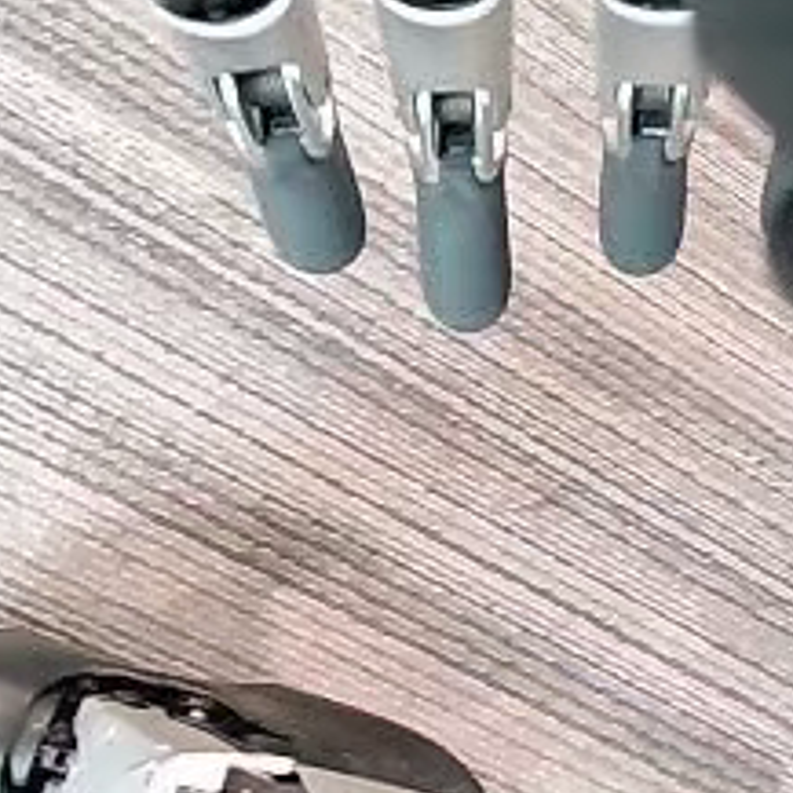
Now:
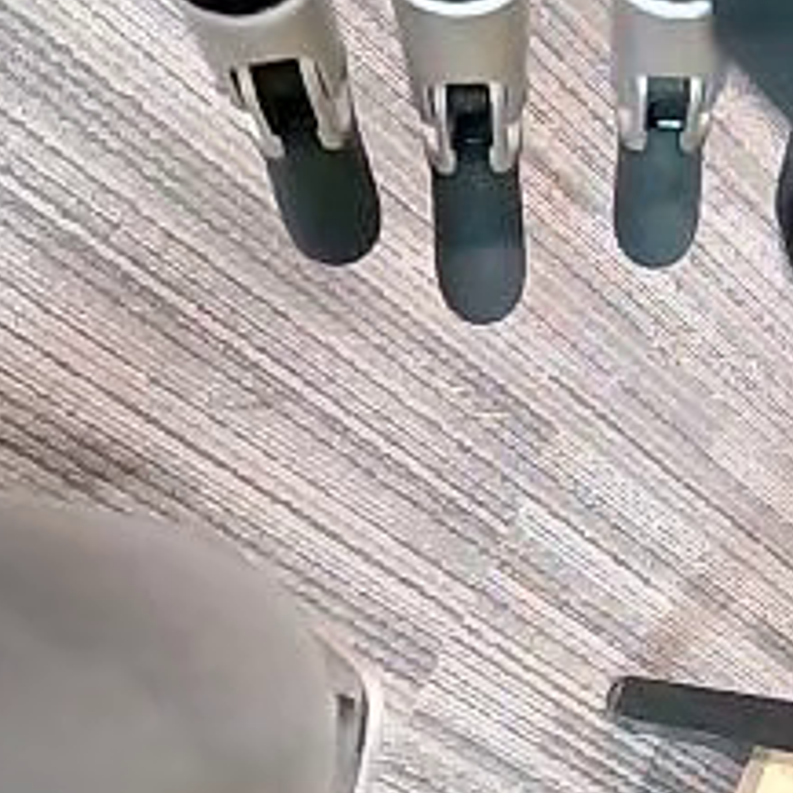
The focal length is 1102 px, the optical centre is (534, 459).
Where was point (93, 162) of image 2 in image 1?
hidden
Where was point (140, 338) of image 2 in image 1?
[411, 443]
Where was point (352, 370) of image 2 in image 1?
[638, 451]
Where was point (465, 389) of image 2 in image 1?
[763, 457]
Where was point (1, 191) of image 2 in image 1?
[253, 301]
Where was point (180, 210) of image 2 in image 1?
hidden
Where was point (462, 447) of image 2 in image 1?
[767, 525]
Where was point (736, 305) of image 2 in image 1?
out of view
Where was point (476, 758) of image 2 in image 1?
out of view
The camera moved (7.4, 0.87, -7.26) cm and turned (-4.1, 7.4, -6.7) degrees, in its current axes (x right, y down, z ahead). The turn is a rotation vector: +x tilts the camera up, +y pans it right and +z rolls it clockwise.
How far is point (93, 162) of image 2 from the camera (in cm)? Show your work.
Same point in image 1: hidden, so can't triangulate
Depth ≈ 48.0 cm
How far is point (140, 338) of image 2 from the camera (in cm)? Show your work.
Same point in image 1: (411, 443)
Lens distortion: small
Without the rotation = (411, 443) rotated by (4.1, -7.4, 6.7) degrees = (271, 340)
Parallax in x = 271 - 140 = 131 px
Pixels from centre = 271 - 534 = -263 px
Depth = (focal length × move right - pixels from centre × move ahead) / parallax = (1102 × 7.4 - (-263) × (-7.26)) / 131 = (8154.8 - 1909.38) / 131 = 6245.42 / 131 = 47.7 cm
